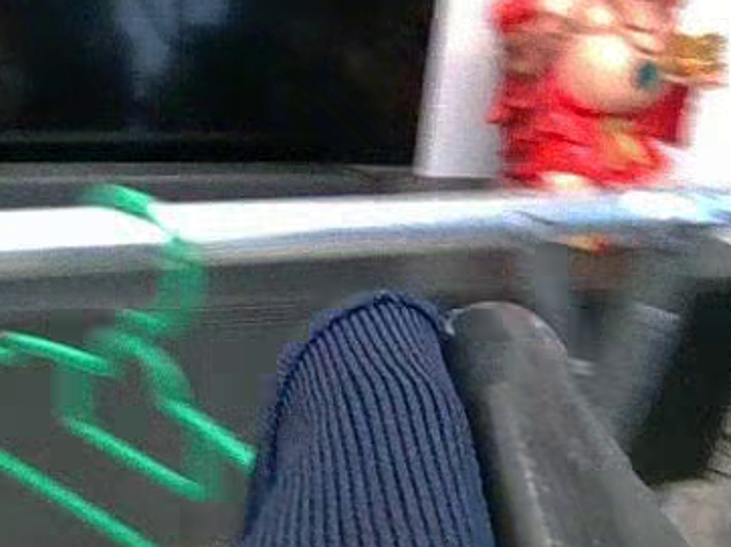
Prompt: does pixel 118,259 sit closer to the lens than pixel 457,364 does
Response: nope

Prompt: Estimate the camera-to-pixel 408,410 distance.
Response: 70 mm

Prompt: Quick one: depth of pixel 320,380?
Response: 78 mm

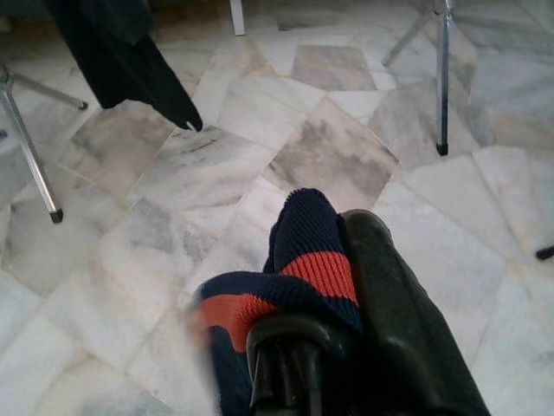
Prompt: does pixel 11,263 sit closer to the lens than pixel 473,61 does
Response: yep

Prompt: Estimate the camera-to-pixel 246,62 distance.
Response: 1275 mm

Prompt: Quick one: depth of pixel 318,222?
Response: 73 mm

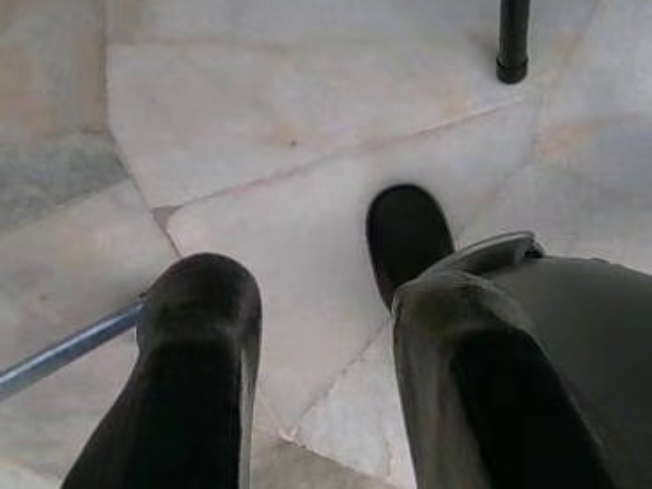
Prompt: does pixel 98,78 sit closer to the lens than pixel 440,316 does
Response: nope

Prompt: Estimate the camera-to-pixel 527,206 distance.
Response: 613 mm

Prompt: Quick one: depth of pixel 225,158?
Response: 626 mm

